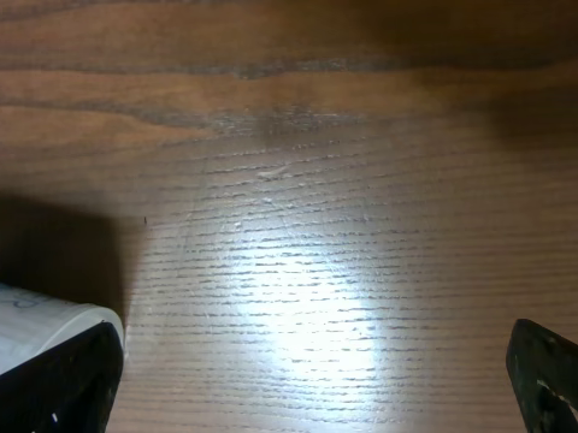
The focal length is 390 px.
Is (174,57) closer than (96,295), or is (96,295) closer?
(174,57)

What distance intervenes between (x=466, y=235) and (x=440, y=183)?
0.080 feet

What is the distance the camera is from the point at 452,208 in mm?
151

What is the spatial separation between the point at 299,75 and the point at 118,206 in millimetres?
96

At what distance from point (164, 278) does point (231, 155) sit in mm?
67

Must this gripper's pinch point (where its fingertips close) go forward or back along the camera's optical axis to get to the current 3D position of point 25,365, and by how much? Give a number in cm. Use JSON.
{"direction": "back", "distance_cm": 2.1}

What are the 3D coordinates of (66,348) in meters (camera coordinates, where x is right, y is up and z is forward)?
(-0.044, -0.026, 0.080)

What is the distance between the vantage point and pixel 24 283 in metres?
0.20

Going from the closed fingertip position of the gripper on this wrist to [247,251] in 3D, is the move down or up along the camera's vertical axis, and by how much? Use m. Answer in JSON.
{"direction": "up", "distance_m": 0.019}

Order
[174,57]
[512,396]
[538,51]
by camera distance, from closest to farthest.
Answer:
[538,51] < [174,57] < [512,396]

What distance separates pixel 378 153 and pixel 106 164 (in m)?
0.11

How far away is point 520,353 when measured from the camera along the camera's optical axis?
0.09 metres

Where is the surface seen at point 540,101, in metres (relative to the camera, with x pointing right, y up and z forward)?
(0.089, 0.041, 0.133)

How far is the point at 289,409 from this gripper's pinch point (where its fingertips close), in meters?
0.12

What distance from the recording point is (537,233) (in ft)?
0.49

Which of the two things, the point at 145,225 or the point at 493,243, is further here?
the point at 145,225

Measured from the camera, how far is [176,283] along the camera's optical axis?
18.2cm

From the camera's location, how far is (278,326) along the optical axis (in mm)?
181

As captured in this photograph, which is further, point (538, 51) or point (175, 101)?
point (175, 101)

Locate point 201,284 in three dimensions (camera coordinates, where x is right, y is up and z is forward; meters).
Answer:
(-0.039, -0.031, 0.180)

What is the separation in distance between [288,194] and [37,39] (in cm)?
11.4

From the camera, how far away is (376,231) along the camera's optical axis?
0.16 meters

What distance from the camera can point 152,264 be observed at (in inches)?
7.10

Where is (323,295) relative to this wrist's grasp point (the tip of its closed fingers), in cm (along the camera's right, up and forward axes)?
(1.1, 0.0, 7.7)

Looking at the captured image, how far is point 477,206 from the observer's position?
0.15 m

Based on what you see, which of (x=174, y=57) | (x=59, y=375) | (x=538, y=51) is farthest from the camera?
(x=174, y=57)

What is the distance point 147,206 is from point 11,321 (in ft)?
0.21
